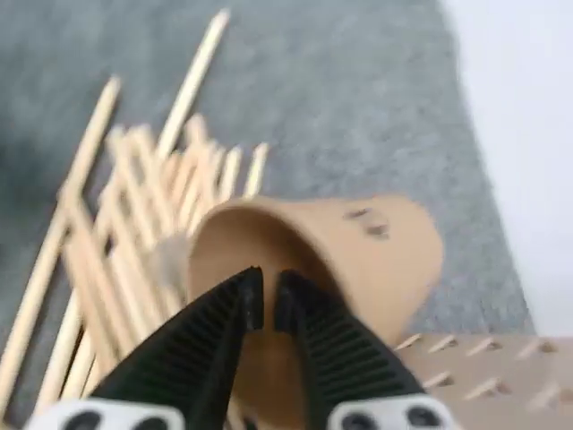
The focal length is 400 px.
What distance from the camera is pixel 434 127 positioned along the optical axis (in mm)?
273

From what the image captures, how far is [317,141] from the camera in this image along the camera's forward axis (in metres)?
0.21

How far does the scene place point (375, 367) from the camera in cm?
8.9

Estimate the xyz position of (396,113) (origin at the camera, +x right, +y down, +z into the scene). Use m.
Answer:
(0.063, -0.064, 0.254)

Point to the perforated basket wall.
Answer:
(465, 386)

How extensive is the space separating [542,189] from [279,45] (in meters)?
0.20

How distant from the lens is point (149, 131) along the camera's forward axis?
0.539ft

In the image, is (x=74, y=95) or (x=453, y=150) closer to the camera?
(x=74, y=95)

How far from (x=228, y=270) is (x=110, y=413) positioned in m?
0.09

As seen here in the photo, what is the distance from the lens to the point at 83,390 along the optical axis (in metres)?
0.14

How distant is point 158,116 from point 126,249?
59 millimetres

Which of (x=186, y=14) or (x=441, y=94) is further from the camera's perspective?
(x=441, y=94)

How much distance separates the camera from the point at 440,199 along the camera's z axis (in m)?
0.26

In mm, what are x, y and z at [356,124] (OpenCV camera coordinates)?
(35, -52, 232)

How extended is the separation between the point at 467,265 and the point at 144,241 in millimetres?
208

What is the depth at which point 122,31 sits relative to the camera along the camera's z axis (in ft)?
0.54

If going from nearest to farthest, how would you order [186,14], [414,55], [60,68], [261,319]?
[261,319], [60,68], [186,14], [414,55]

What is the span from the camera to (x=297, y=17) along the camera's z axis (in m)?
0.22
